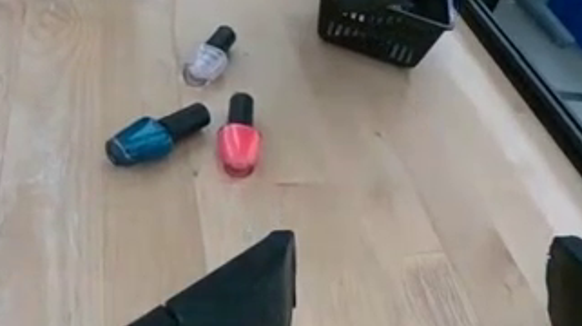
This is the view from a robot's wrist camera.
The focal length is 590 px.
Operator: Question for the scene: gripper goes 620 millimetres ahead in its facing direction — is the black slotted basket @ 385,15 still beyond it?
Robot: no
